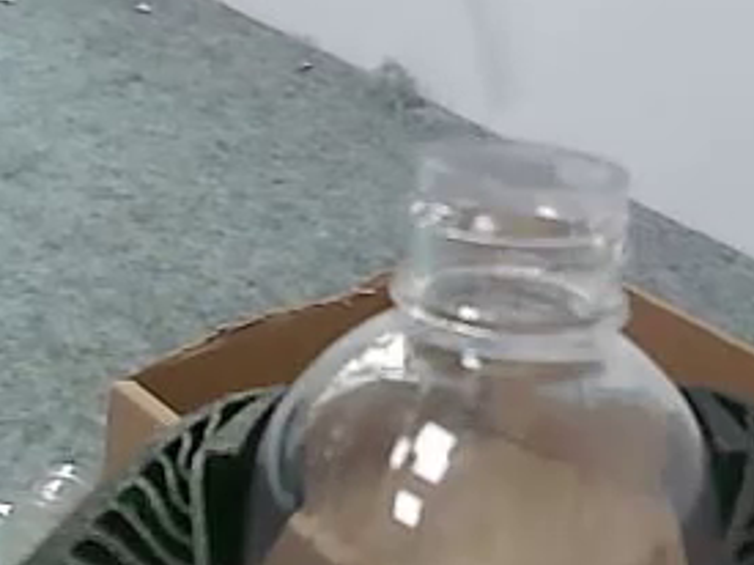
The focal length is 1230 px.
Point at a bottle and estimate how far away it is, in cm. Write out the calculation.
Pixel: (481, 511)
Edge pixels: (256, 468), (714, 515)
Apparent size = sqrt((714 - 256)^2 + (515 - 468)^2) = 460 px
Real size ≈ 4.2 cm
Depth = focal length * real size / apparent size = 1230 * 4.2 / 460 = 11.2 cm
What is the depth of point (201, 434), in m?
0.117
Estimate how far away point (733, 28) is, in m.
0.523
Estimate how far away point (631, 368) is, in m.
0.114
